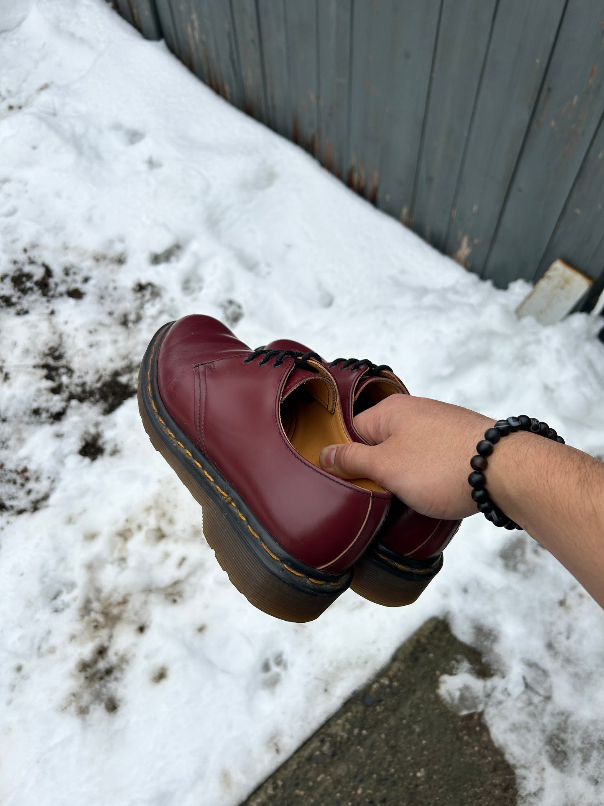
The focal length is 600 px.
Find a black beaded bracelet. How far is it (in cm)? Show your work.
Position in the image: (483, 463)
Opposite edges: (479, 511), (522, 414)
Apparent size = √((522 − 479)² + (511 − 414)²) = 106 px
Actual size ≈ 6.7 cm
Depth = focal length × actual size / apparent size = 600 × 6.7 / 106 = 37.9 cm
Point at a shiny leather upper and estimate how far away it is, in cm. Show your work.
Position in the image: (261, 443)
Opposite edges: (169, 330), (355, 559)
Apparent size = √((355 − 169)² + (559 − 330)²) = 295 px
Actual size ≈ 23.3 cm
Depth = focal length × actual size / apparent size = 600 × 23.3 / 295 = 47.4 cm
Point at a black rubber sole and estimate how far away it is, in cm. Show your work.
Position in the image: (234, 518)
Opposite edges: (140, 368), (309, 620)
Apparent size = √((309 − 140)² + (620 − 368)²) = 303 px
Actual size ≈ 23.9 cm
Depth = focal length × actual size / apparent size = 600 × 23.9 / 303 = 47.3 cm
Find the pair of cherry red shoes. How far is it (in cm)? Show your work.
Position in the image: (281, 472)
Opposite edges: (163, 327), (397, 605)
Apparent size = √((397 − 163)² + (605 − 327)²) = 363 px
Actual size ≈ 29.0 cm
Depth = focal length × actual size / apparent size = 600 × 29.0 / 363 = 47.9 cm
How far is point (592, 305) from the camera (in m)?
0.709
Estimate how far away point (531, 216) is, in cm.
68.9
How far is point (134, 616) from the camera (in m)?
0.550
